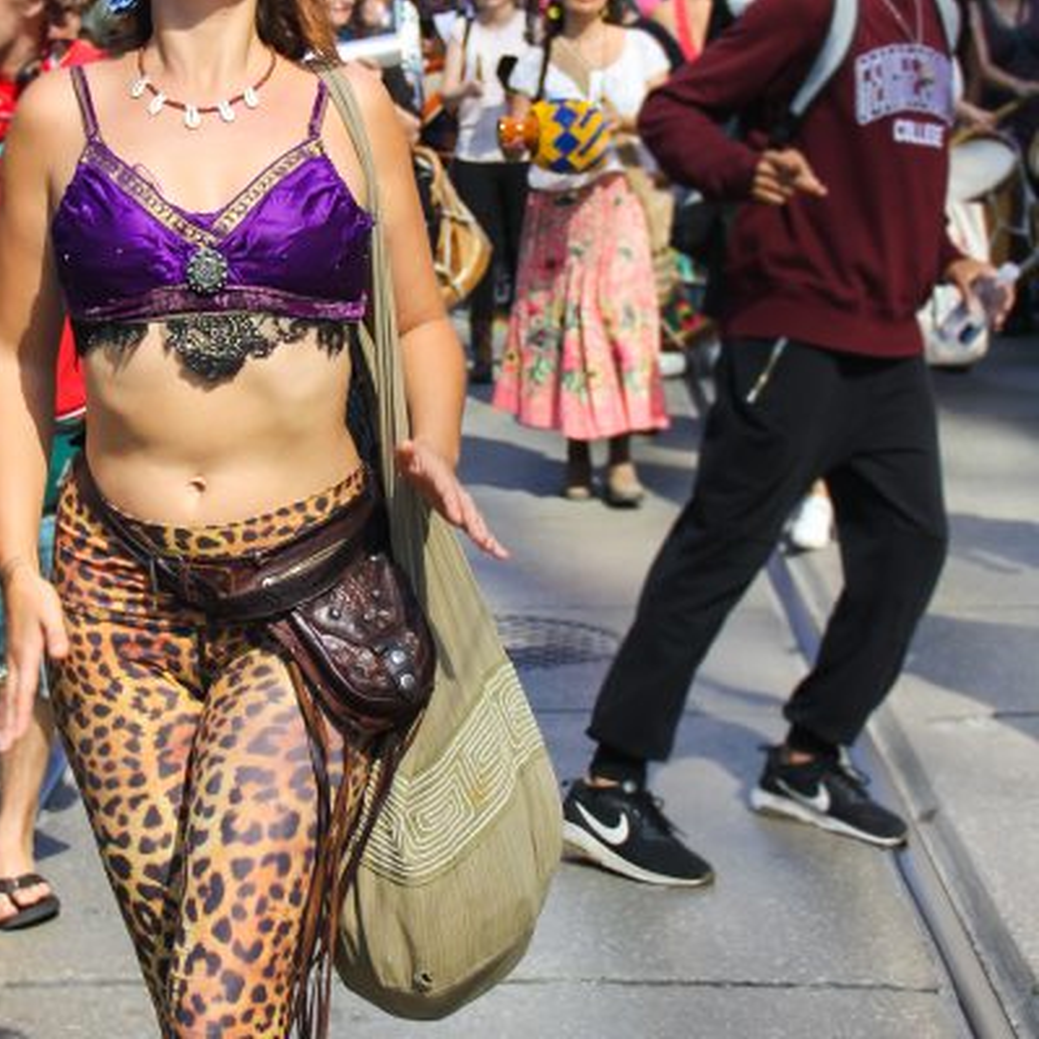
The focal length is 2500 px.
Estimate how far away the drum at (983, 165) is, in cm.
1060.9
